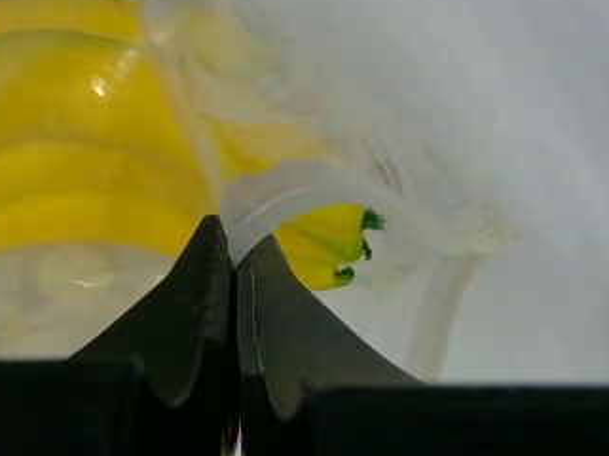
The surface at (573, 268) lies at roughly 16 inches from the camera.
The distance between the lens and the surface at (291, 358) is 3 inches.
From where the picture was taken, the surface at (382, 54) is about 15 inches away.
